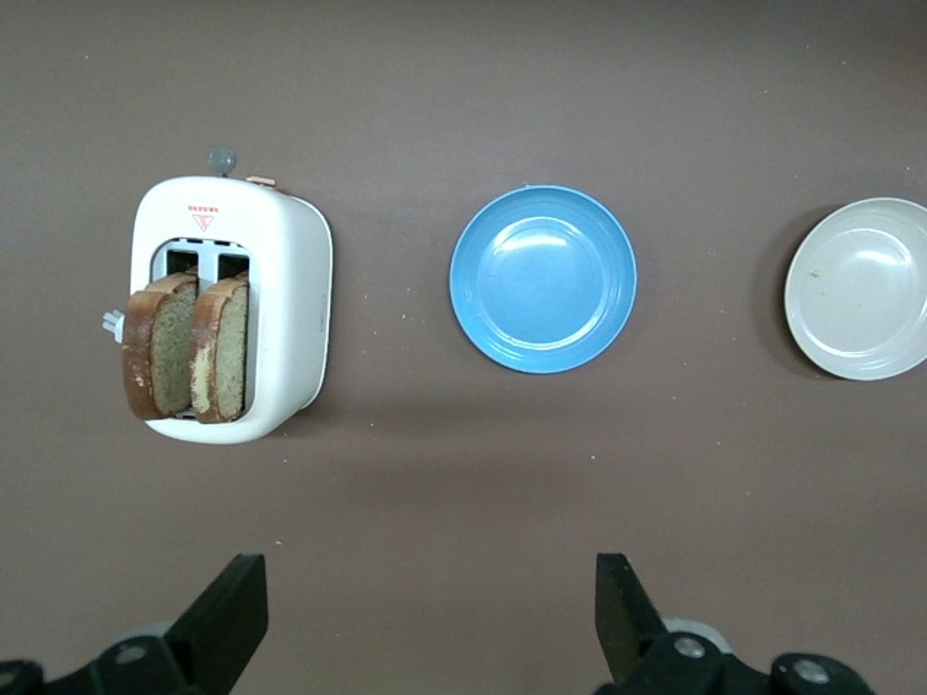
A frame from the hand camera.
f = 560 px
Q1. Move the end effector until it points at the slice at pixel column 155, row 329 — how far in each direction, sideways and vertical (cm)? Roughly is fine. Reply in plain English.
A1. 21 centimeters to the left and 6 centimeters up to line up with the slice at pixel column 155, row 329.

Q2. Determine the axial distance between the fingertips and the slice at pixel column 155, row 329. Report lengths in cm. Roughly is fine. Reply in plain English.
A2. 24 centimeters more.

